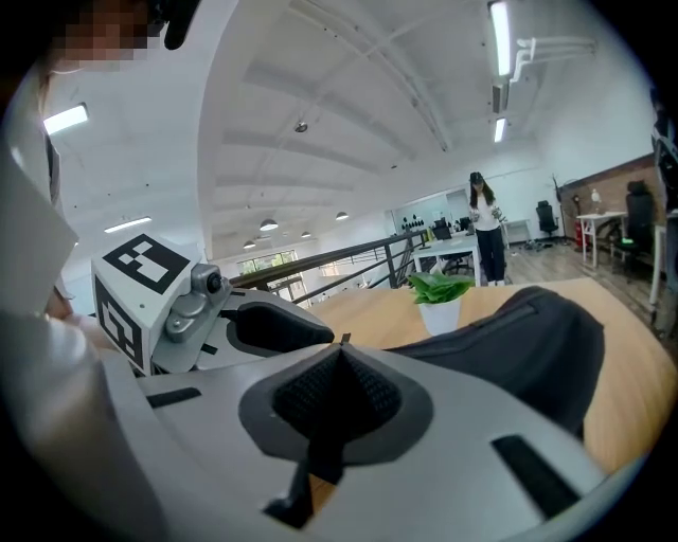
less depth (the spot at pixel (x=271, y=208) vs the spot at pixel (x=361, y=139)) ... The spot at pixel (x=361, y=139).
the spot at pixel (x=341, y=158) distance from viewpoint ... 4.28 m.
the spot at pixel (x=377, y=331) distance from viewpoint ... 0.44 m.
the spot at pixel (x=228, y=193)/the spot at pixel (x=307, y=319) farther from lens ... The spot at pixel (x=228, y=193).
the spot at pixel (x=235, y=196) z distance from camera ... 4.22 m.
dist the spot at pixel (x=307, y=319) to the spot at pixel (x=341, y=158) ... 5.30 m.
